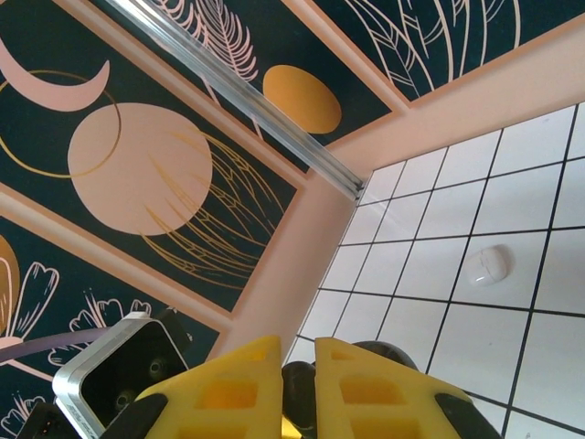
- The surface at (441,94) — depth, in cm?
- It's roughly 56.9cm from the lens.
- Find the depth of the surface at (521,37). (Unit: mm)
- Roughly 445mm.
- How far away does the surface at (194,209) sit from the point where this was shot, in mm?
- The camera is 709mm from the surface at (194,209).
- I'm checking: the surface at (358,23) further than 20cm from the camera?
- Yes.
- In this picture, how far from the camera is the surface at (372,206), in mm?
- 743mm or so.
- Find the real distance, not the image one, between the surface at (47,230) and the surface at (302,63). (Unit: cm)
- It's about 51.6cm.
